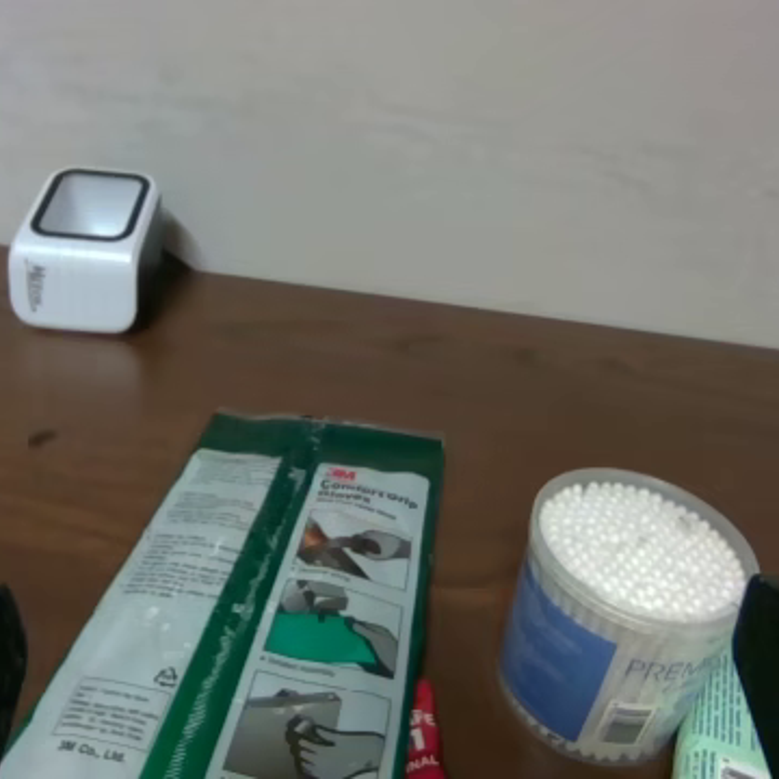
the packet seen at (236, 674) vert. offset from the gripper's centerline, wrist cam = Down by 133mm
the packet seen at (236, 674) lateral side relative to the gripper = Left
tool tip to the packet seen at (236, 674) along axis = 119mm
